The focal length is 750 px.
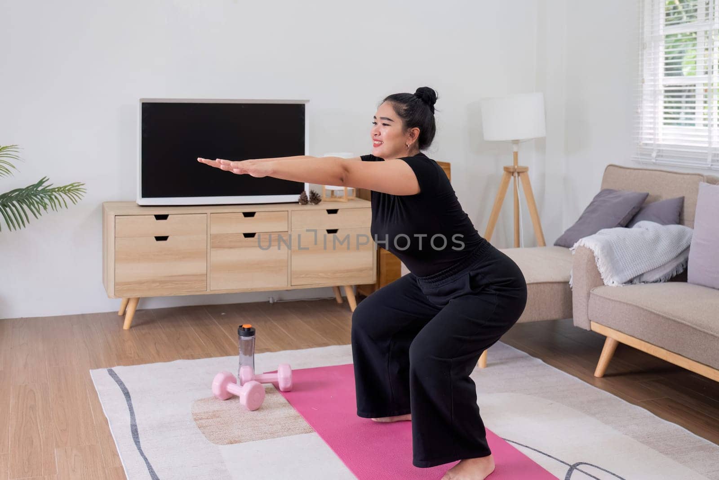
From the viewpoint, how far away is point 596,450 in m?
2.44

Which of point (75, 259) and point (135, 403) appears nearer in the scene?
point (135, 403)

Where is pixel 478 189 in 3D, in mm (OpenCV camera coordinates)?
(821, -346, 5129)

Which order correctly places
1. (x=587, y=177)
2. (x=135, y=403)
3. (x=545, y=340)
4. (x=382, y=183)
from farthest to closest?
(x=587, y=177)
(x=545, y=340)
(x=135, y=403)
(x=382, y=183)

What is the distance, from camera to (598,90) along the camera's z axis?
15.3ft

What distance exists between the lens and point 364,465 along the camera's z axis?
2.30 meters

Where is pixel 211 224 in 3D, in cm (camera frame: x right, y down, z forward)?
(-78, -8, 396)

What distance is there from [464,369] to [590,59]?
3.15 meters

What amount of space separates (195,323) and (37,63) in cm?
163

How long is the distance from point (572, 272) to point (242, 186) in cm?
186

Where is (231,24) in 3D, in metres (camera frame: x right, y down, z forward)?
(-0.75, -1.26, 4.38)

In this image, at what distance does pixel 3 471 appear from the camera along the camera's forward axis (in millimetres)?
2229

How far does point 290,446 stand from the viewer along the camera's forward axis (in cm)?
245

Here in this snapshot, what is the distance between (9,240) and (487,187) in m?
3.02

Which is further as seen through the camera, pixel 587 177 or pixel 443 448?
pixel 587 177

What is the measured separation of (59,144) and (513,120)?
2621 mm

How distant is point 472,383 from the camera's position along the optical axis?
2.23m

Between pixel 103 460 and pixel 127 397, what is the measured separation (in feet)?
1.86

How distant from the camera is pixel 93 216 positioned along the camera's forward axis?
4207mm

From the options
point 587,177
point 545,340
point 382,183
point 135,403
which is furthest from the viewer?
point 587,177

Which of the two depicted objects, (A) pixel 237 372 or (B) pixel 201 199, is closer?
(A) pixel 237 372

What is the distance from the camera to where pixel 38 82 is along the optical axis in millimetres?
4016

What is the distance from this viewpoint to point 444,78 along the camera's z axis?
195 inches
